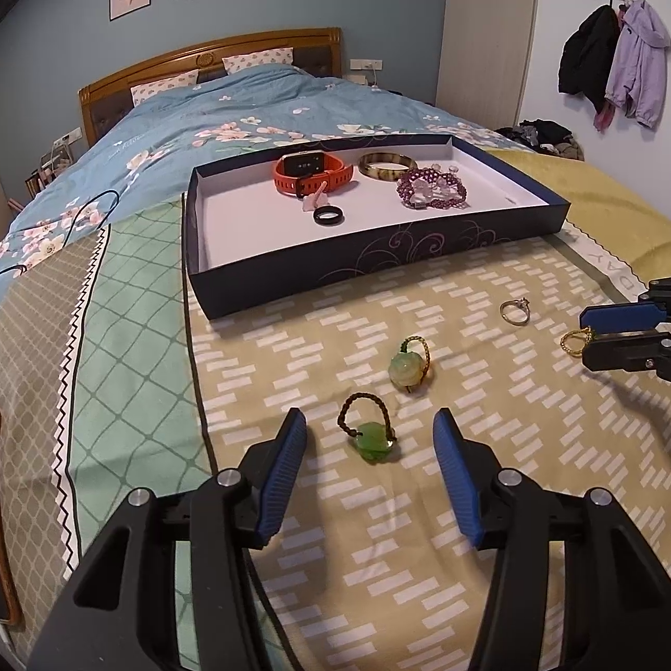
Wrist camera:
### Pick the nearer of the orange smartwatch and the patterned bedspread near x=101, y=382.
The patterned bedspread

